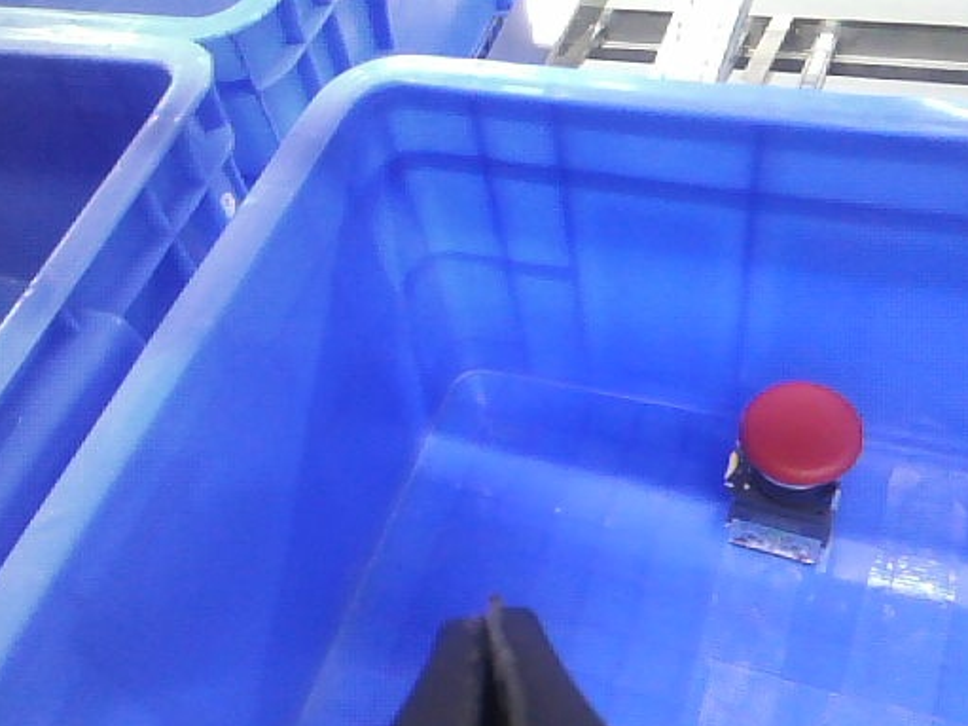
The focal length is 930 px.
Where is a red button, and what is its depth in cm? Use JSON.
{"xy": [800, 433], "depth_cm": 29.3}
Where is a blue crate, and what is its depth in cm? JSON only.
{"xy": [459, 366], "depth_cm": 41.0}
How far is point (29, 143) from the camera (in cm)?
38.5
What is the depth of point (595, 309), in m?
0.352
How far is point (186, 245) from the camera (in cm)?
32.0
